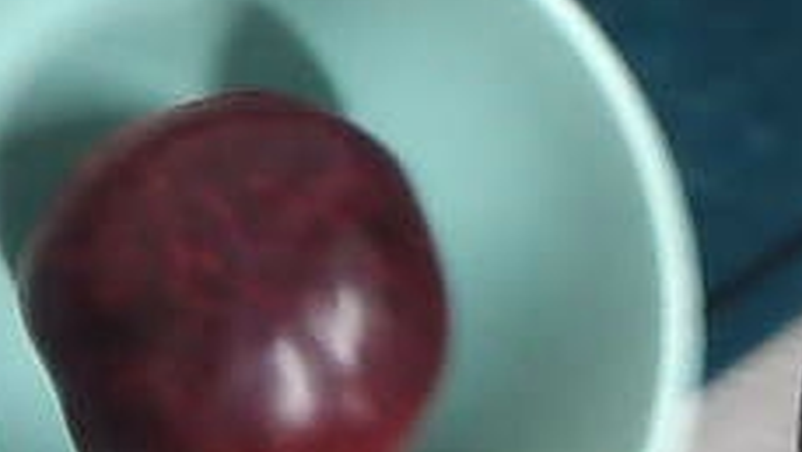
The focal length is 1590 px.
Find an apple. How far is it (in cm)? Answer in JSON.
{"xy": [236, 299], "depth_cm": 20.8}
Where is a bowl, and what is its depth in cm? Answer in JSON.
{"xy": [96, 36], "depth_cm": 25.4}
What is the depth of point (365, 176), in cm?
22.2
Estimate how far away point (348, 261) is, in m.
0.214
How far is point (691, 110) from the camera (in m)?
0.293
